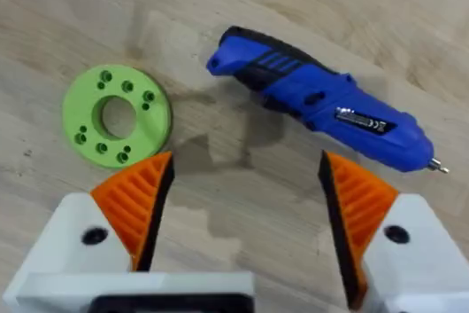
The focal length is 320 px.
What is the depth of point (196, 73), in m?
0.281
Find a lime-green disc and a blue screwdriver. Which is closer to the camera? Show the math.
Lime-green disc: pixel (117, 115), depth ≈ 27.9 cm
Blue screwdriver: pixel (324, 86), depth ≈ 24.7 cm
Comparison: 24.7 < 27.9
Answer: blue screwdriver
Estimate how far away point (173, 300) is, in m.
0.090
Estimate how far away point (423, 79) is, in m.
0.286
